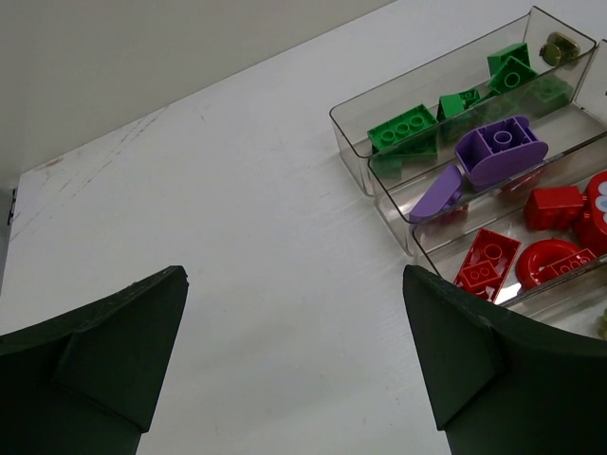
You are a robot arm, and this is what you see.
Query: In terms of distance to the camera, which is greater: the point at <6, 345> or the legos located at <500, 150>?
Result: The legos located at <500, 150>.
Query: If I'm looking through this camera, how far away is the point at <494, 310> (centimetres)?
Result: 9.4 centimetres.
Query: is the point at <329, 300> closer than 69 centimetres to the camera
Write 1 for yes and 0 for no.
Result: 1
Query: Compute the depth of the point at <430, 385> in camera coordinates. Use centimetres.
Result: 12.0 centimetres.
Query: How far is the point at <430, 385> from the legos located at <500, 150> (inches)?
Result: 9.5 inches.
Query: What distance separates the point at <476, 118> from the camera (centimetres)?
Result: 33.4 centimetres.
